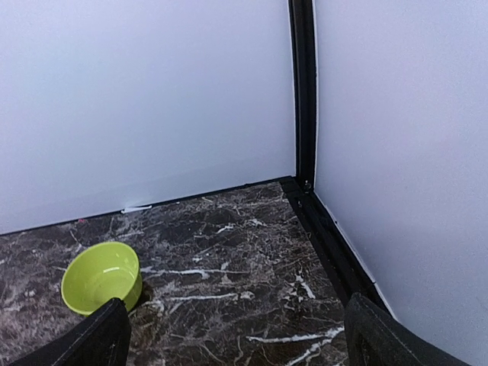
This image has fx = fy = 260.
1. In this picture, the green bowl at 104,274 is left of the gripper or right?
Left
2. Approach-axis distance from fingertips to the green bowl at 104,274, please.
17.0 cm
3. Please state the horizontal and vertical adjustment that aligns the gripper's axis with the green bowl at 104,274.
18.7 cm left, then 16.4 cm down
